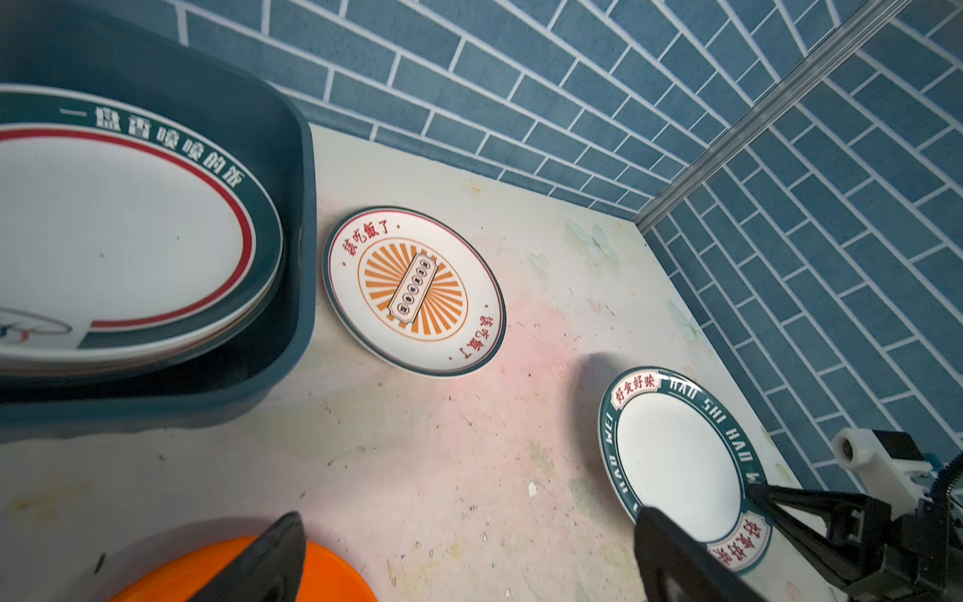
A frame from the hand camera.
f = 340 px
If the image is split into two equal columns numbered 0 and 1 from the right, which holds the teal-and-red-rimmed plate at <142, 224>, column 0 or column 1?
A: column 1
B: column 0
A
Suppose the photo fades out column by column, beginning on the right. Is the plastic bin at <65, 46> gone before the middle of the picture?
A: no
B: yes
A
